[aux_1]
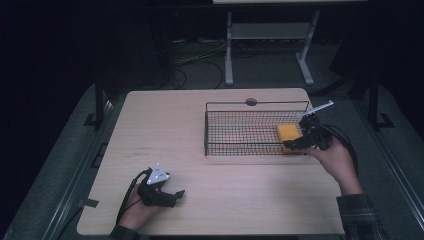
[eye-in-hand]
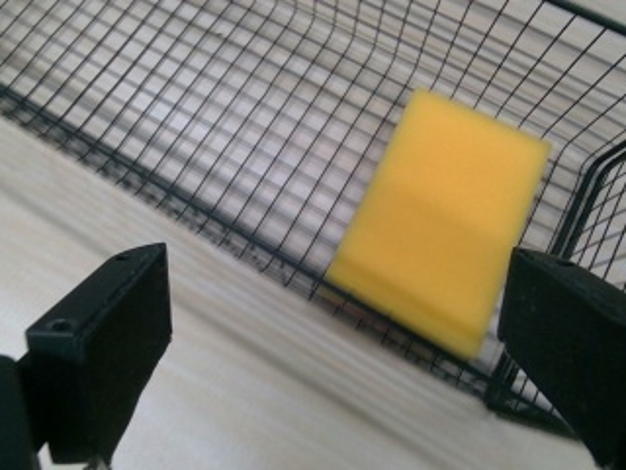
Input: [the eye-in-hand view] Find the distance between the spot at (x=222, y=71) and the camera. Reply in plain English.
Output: It's roughly 24 cm from the lens.
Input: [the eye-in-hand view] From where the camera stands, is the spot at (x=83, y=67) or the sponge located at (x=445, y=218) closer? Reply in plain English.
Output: The sponge located at (x=445, y=218) is closer.
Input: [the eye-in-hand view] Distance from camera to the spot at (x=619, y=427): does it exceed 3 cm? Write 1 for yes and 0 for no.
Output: 1
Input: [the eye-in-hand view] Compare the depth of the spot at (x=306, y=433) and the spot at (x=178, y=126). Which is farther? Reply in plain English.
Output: I think the spot at (x=178, y=126).
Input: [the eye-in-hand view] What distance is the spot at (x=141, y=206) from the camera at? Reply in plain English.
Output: I'd say 22 cm.
